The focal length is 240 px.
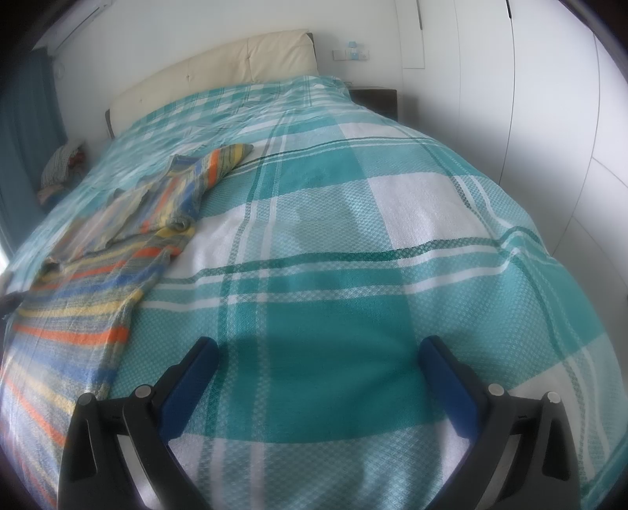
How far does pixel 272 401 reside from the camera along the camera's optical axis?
88 mm

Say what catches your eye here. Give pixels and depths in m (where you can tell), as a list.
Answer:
- bedspread [353,274]: 0.124 m
- cream headboard [219,66]
- garment [117,243]: 0.196 m
- white wall [366,26]

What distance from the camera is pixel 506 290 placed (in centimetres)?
10.3

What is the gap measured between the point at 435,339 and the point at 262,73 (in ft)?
5.320

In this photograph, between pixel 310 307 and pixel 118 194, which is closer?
pixel 310 307

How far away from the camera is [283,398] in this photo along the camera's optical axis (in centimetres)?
8.9

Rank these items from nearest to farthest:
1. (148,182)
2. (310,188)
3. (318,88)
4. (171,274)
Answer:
(171,274)
(310,188)
(148,182)
(318,88)

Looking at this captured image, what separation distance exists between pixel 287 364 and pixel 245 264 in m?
0.066

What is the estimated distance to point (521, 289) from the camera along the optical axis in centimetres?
10.0

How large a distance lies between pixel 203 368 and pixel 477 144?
1.230 metres

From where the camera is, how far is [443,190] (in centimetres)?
15.7

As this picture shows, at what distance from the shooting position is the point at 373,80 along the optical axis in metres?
1.306

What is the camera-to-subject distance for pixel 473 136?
0.818 m

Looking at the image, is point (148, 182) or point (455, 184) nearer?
point (455, 184)

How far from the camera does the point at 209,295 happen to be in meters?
0.127

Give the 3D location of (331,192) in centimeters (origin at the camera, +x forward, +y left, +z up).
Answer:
(17.4, -1.2, 5.8)

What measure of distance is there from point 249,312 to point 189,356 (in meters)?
0.040

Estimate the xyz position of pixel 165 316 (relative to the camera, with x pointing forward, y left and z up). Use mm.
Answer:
(122, 90, -28)
